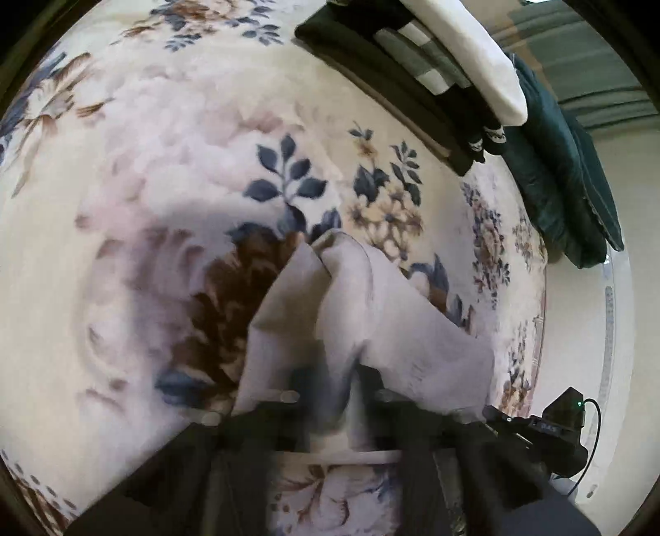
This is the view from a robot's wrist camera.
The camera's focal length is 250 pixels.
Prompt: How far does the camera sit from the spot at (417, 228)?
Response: Its depth is about 243mm.

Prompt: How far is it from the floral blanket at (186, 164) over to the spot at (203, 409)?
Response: Around 156mm.

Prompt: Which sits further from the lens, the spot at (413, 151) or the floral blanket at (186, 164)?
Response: It would be the spot at (413, 151).

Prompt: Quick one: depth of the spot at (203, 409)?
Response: The camera is 127mm from the spot at (203, 409).

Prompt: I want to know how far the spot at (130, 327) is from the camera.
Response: Maybe 108mm.

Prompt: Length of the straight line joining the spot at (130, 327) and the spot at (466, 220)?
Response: Around 379mm, point to point.

